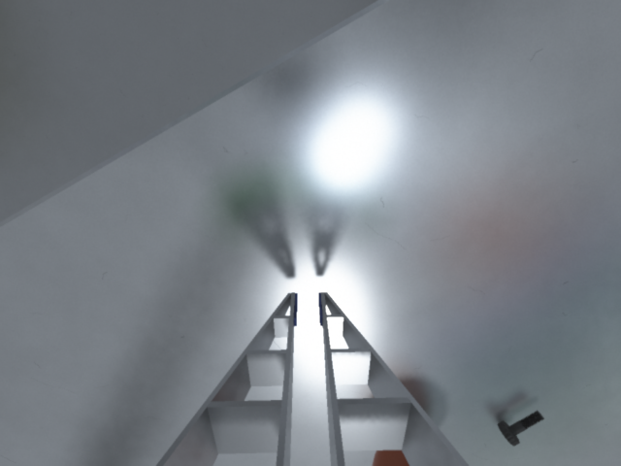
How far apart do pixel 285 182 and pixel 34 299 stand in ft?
0.475

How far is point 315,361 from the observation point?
184 millimetres

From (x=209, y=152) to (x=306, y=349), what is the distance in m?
0.121

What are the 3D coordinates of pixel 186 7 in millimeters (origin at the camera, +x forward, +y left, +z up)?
(820, 334, 609)

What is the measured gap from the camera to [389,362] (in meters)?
0.187

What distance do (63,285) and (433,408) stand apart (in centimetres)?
23.4

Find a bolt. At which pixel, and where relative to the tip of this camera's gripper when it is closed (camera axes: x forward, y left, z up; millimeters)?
(518, 427), offset (53, -142, -100)

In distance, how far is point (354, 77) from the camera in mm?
120

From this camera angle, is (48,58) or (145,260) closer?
(145,260)

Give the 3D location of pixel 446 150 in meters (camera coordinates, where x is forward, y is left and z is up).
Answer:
(0.133, -0.060, 0.036)

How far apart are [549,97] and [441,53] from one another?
51 mm

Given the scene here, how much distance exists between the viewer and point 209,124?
12.5cm

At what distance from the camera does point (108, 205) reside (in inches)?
5.41

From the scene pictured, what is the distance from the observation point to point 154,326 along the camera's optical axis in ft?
0.550

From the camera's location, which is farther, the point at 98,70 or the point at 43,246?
the point at 98,70

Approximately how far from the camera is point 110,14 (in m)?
0.820

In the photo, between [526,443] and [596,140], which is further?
[526,443]

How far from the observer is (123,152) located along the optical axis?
12.9cm
